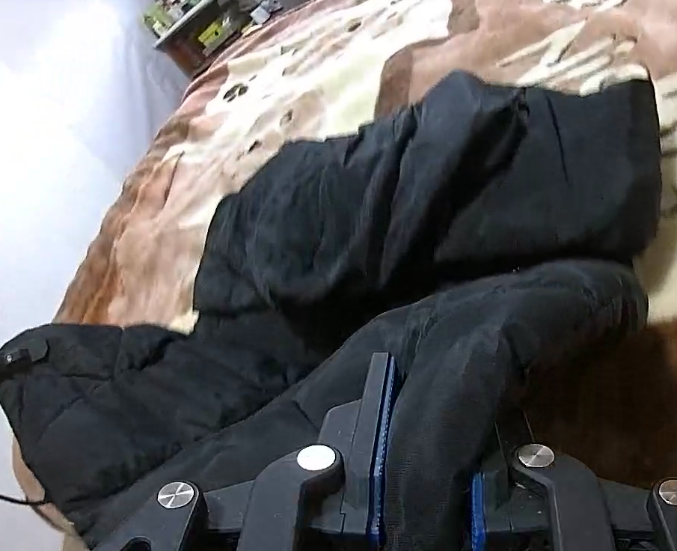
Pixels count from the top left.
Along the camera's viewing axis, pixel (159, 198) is 0.94 m out.
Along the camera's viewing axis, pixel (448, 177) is 0.29 m out.
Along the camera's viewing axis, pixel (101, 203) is 1.70 m out.
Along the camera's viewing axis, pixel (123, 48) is 1.81 m out.
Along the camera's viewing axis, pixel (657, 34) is 0.36 m out.
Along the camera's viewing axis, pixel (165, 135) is 1.14 m out.
